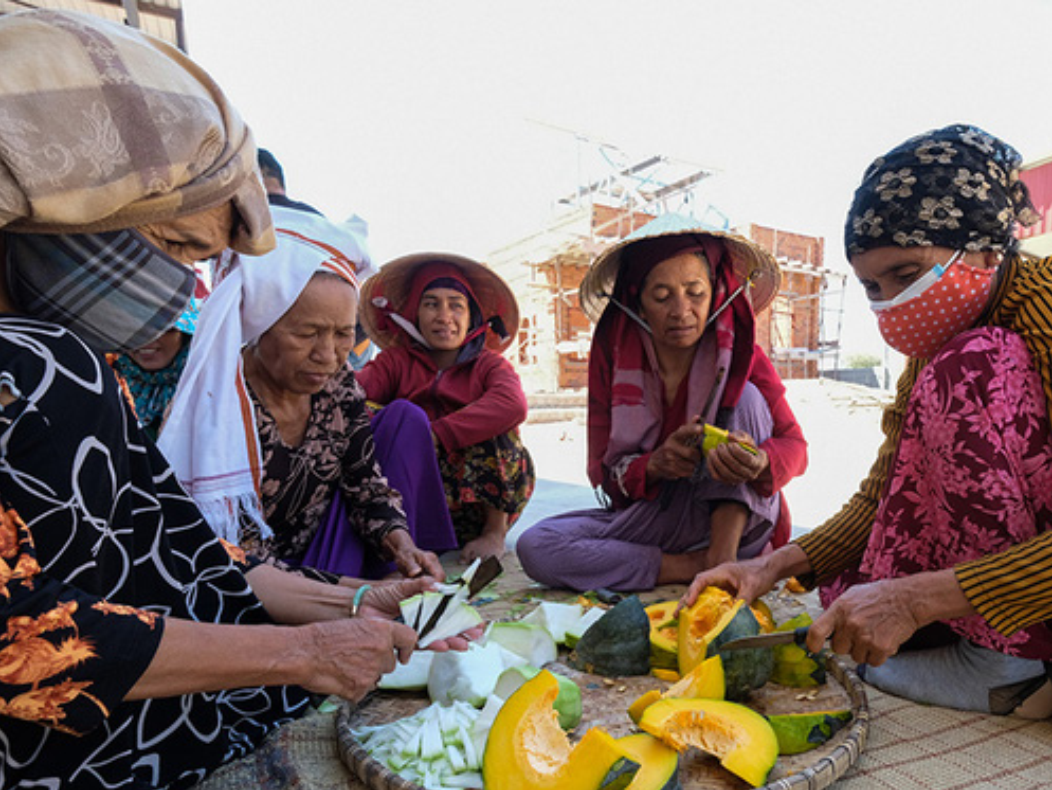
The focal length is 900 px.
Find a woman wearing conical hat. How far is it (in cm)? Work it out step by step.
Location: (669, 411)
Edge pixels: (648, 585), (708, 229)
Size in pixels = √((708 − 648)² + (585 − 229)²) = 361 px
Actual size ≈ 90.8 cm
Depth = focal length × actual size / size in pixels = 900 × 90.8 / 361 = 226.4 cm
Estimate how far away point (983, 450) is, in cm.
129.3
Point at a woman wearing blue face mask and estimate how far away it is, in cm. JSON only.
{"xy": [1040, 475], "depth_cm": 130.0}
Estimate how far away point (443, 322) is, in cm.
279.9
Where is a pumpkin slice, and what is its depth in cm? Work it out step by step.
Location: (545, 755)
Edge pixels: (494, 723), (597, 788)
Size in pixels = √((597 − 494)² + (788 − 723)²) = 122 px
Actual size ≈ 14.5 cm
Depth = focal length × actual size / size in pixels = 900 × 14.5 / 122 = 107.0 cm
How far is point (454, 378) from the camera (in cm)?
282.7
